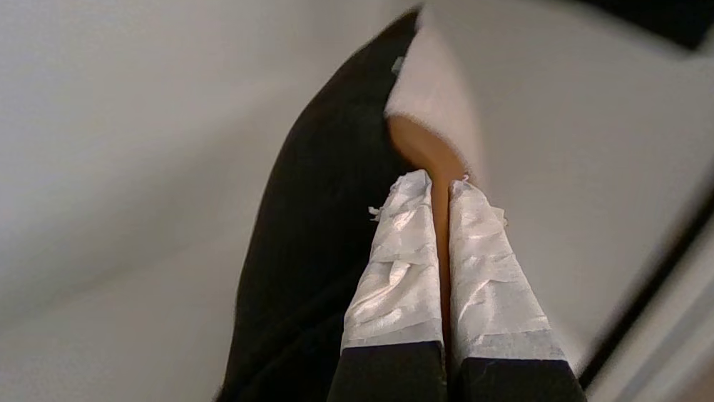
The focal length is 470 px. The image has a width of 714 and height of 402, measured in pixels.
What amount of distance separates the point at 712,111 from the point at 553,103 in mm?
174

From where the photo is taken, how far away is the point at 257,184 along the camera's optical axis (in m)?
0.662

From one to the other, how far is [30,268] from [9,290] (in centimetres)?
2.8

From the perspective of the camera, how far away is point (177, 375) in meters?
0.543

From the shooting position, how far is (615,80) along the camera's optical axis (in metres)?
0.494

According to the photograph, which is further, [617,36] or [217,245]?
[217,245]

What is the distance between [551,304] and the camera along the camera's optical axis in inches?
26.63

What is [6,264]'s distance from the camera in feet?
1.592

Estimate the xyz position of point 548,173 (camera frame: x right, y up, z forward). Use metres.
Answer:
(0.261, 0.038, 0.612)

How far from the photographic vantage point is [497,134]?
657 millimetres

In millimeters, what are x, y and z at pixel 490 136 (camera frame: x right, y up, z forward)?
(194, 95, 664)

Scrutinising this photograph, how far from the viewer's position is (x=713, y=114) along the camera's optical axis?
0.432 metres

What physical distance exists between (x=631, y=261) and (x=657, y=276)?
3.4 cm

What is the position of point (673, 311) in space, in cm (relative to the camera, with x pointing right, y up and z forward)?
(37.5, -13.1, 51.8)

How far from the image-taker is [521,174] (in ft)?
2.117

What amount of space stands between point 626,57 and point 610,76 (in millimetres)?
27

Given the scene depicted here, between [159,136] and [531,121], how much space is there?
0.457m

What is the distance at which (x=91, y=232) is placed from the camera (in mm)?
531

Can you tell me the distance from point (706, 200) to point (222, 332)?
0.585m

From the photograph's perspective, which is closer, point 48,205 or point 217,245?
point 48,205
